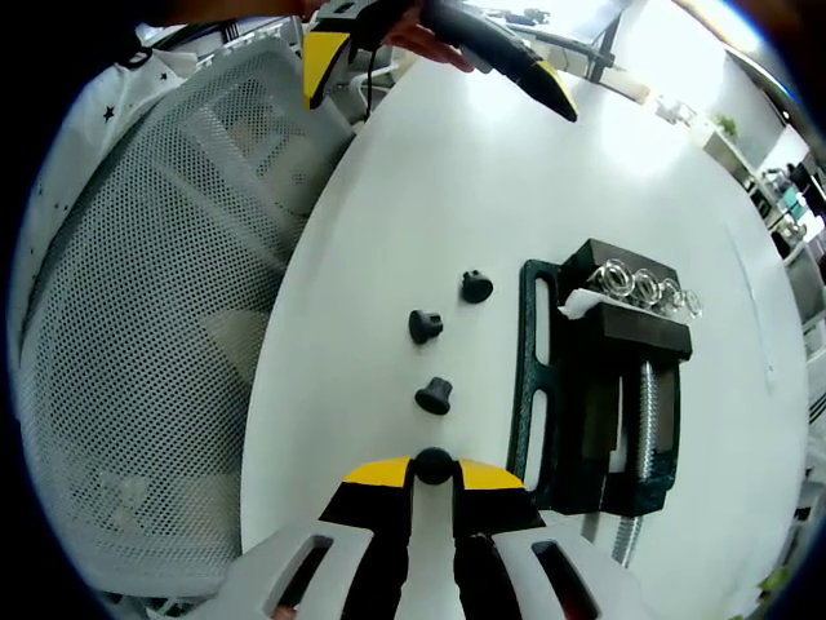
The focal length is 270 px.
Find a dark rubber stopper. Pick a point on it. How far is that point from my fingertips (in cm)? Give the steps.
Where the fingertips would meet: pixel (434, 454), depth ≈ 12.5 cm
Dark rubber stopper: pixel (434, 397), depth ≈ 12.7 cm
Ahead = object depth - fingertip depth = 12.7 - 12.5 = 0.2 cm
Right of the fingertips ≈ 0.0 cm
Down from the fingertips ≈ -3.0 cm
Distance = sqrt(ahead^2 + right^2 + down^2) = sqrt(0.2^2 + 0.0^2 + (-3.0)^2) = 3.0 cm
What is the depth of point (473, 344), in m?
0.152
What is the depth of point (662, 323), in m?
0.109
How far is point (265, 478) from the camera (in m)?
0.124
